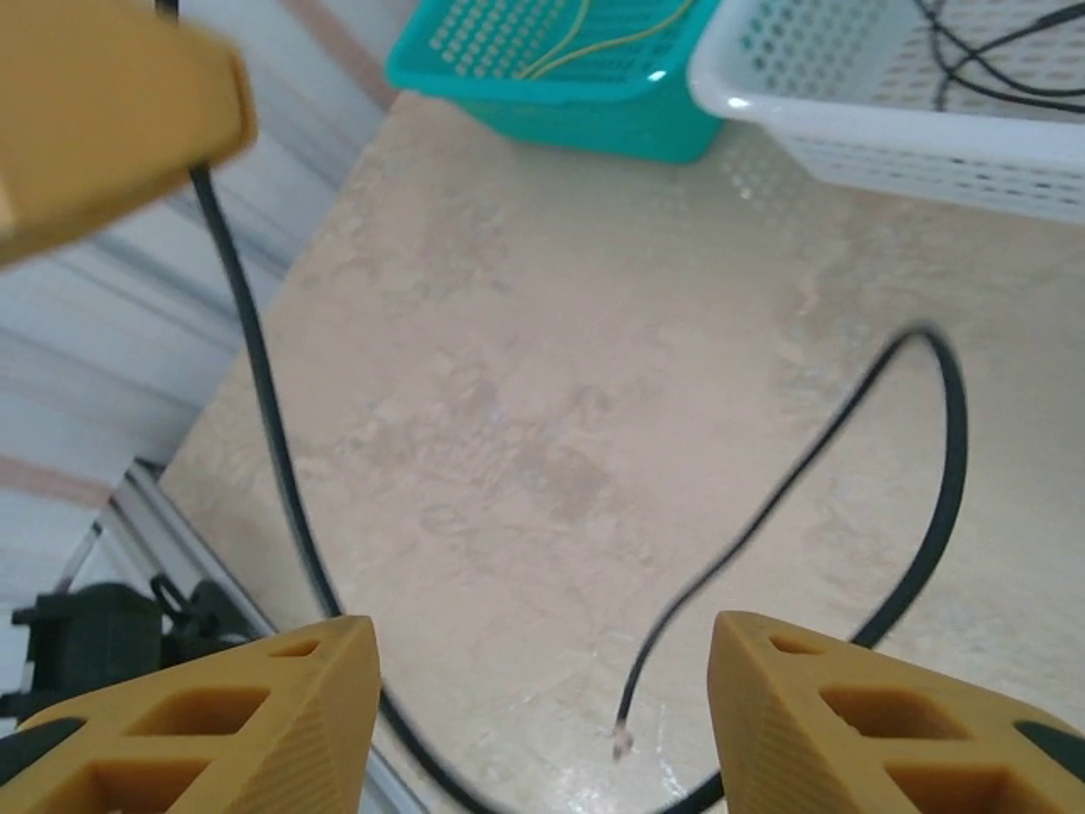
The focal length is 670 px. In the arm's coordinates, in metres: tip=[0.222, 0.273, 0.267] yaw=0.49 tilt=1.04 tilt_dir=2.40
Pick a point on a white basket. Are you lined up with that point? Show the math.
White basket: at (838, 77)
Going straight down, the gripper lands at: (839, 716)
Gap right in the picture ≈ 0.070 m
Gap up in the picture ≈ 0.330 m
Picture right, in the arm's axes = (cos(yaw), sin(yaw)) = (cos(0.49), sin(0.49)) = (0.882, 0.471)
Picture up, in the arm's axes = (-sin(yaw), cos(yaw)) = (-0.471, 0.882)
Move = gap right * picture right + gap up * picture up = 0.070 * (0.882, 0.471) + 0.330 * (-0.471, 0.882) = (-0.094, 0.324) m
Target = tip + move = (0.222, 0.273) + (-0.094, 0.324) = (0.128, 0.597) m
Distance to move = sqrt((-0.094)^2 + 0.324^2) = 0.337 m
Lined up (within 0.02 m)? 0.337 >= 0.02, so no
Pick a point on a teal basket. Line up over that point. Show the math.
Teal basket: at (619, 100)
Going straight down, the gripper lands at: (839, 716)
Gap right in the picture ≈ -0.035 m
Gap up in the picture ≈ 0.289 m
Picture right, in the arm's axes = (cos(yaw), sin(yaw)) = (cos(0.49), sin(0.49)) = (0.882, 0.471)
Picture up, in the arm's axes = (-sin(yaw), cos(yaw)) = (-0.471, 0.882)
Move = gap right * picture right + gap up * picture up = -0.035 * (0.882, 0.471) + 0.289 * (-0.471, 0.882) = (-0.167, 0.238) m
Target = tip + move = (0.222, 0.273) + (-0.167, 0.238) = (0.055, 0.511) m
Distance to move = sqrt((-0.167)^2 + 0.238^2) = 0.291 m
Lined up to begin with (within 0.02 m)? 0.291 >= 0.02, so no
